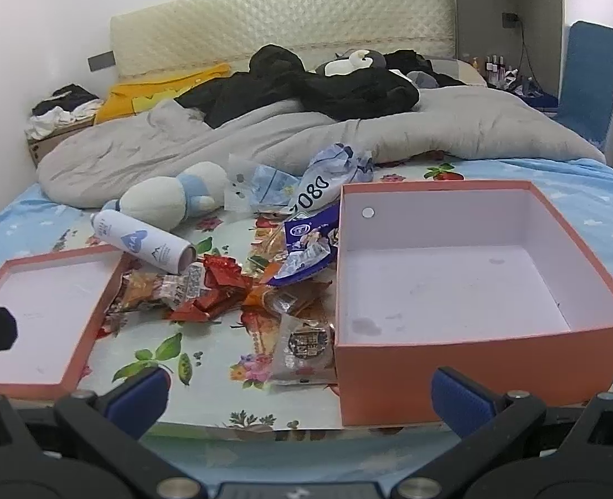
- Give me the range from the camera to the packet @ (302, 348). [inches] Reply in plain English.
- Along the camera's viewing axis, the packet @ (302, 348) is 17.7 in out.
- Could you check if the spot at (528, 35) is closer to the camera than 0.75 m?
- no
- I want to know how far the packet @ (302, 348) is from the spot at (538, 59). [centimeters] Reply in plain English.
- Measured point to point, the packet @ (302, 348) and the spot at (538, 59) are 213.1 cm apart.
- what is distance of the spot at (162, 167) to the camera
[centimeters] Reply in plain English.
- Measured from the camera, the spot at (162, 167) is 89.4 cm away.
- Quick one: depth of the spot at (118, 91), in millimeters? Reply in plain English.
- The spot at (118, 91) sits 1883 mm from the camera.
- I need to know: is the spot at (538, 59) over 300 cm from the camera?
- no
